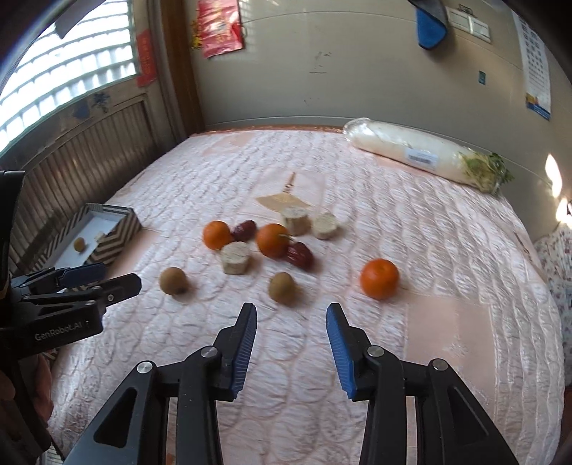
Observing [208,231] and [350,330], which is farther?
[208,231]

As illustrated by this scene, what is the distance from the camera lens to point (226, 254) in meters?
0.20

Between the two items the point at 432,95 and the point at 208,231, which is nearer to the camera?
the point at 208,231

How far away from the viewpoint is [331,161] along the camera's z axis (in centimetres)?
36.0

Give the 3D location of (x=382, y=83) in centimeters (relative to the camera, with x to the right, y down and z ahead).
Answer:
(29.7, -53.0, 48.5)

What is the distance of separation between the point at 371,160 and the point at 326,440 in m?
0.40

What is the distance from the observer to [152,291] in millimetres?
199

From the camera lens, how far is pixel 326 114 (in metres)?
0.62

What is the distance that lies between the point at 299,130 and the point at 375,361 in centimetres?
55.2

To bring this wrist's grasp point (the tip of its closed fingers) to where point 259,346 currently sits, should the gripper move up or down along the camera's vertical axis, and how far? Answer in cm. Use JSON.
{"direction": "down", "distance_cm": 3.4}

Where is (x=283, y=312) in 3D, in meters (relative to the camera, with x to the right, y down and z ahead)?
(-0.003, 0.047, 0.177)

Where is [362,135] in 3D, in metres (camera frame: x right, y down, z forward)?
(0.139, -0.219, 0.347)

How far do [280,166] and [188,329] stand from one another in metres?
0.29

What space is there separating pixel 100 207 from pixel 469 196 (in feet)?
2.14

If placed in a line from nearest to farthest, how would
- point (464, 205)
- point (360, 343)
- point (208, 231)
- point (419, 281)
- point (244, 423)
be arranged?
point (360, 343) → point (244, 423) → point (419, 281) → point (208, 231) → point (464, 205)

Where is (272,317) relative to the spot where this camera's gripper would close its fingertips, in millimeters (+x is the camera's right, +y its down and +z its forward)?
(-13, 15, 45)

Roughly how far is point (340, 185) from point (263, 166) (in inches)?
5.56

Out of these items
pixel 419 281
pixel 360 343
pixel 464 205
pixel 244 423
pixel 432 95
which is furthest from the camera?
pixel 432 95

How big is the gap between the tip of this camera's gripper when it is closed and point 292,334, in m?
0.04

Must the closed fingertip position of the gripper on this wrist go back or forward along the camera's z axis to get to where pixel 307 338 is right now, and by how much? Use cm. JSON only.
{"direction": "forward", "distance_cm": 3.0}

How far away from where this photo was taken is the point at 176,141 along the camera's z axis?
0.68 m

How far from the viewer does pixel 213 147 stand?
467 millimetres

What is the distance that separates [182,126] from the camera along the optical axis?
25.67 inches

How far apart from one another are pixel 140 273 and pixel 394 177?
15.15 inches

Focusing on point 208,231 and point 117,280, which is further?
point 208,231

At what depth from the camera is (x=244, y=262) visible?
7.90 inches

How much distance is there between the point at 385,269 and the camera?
163 mm
